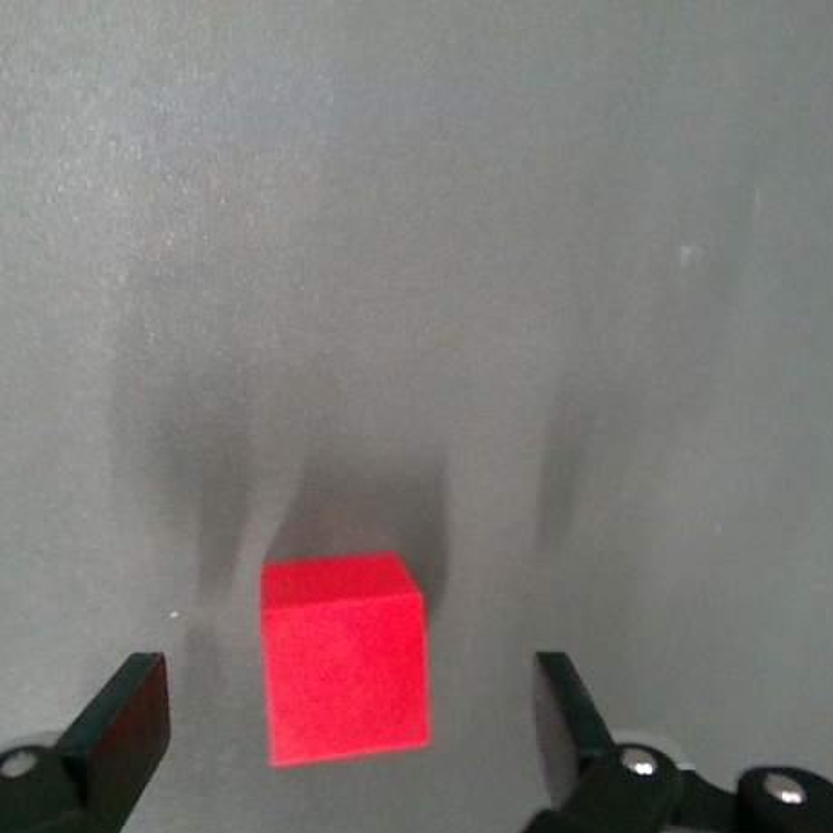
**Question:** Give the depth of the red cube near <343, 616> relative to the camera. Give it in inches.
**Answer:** 5.7 inches

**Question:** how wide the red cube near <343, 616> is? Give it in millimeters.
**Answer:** 33 millimeters

